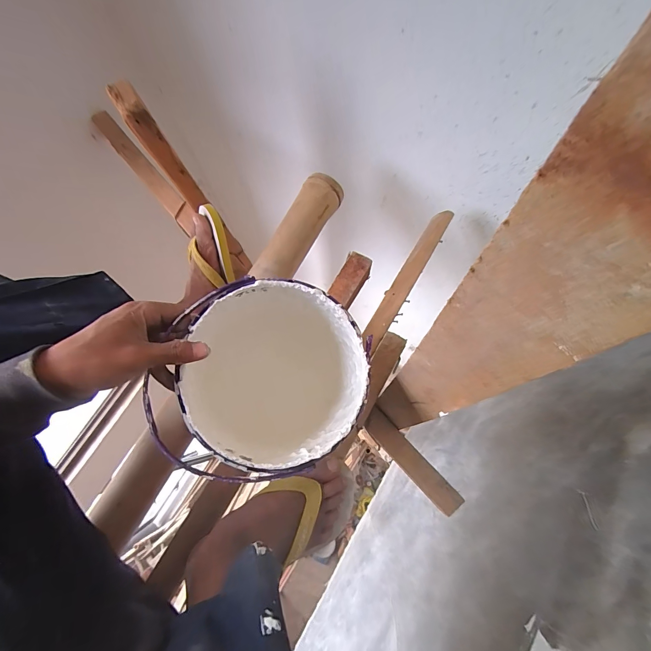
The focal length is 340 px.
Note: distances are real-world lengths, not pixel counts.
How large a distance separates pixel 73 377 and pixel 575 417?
0.759 metres

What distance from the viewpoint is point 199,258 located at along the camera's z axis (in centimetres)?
57.7

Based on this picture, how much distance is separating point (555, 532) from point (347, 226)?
30.93 inches

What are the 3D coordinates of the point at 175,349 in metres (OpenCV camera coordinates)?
(-0.128, 0.021, 0.290)

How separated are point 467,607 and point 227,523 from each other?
0.509m

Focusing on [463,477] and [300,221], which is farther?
[463,477]

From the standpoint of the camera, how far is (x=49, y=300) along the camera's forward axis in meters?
0.476

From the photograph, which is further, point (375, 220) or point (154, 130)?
point (375, 220)

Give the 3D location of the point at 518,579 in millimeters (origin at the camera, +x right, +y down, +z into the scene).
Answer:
(307, 404, 539)

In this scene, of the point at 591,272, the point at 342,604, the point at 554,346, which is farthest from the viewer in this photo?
the point at 342,604

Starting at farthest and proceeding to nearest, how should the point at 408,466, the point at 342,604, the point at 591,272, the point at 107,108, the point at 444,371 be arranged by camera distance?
the point at 342,604
the point at 107,108
the point at 408,466
the point at 444,371
the point at 591,272

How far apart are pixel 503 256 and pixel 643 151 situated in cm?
5.5

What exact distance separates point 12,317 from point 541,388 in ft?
3.177

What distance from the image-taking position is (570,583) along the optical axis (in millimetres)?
449

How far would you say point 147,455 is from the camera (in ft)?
1.591

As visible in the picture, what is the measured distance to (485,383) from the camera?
21.0 centimetres

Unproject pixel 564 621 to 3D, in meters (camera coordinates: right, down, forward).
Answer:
(0.302, 0.374, 0.429)

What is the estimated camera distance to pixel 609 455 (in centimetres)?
50.8

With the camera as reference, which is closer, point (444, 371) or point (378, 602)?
point (444, 371)

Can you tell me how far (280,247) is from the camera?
0.594 m

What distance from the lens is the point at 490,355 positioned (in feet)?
0.614

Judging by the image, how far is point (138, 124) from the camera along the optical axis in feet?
1.569

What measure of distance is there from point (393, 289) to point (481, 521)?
551 millimetres
